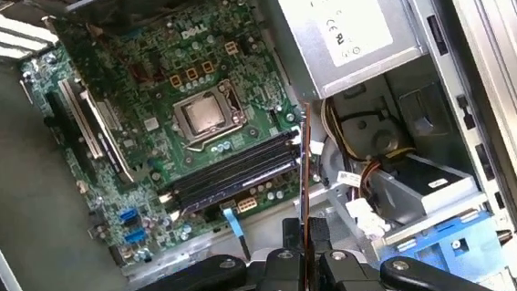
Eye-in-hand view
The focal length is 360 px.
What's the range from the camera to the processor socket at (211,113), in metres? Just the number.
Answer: 0.379
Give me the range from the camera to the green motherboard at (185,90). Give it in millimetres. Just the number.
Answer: 380
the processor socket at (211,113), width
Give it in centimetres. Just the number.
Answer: 6.7
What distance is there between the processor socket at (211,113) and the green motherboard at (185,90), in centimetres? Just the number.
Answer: 3.7
